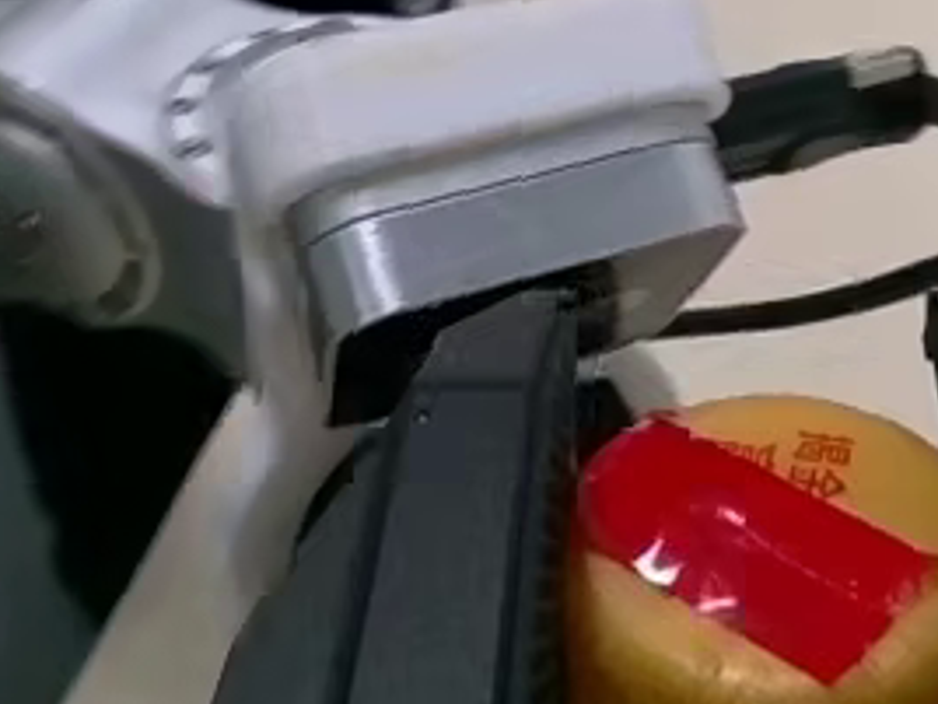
how long is the red sticker actually, not in the image ~2.1 centimeters
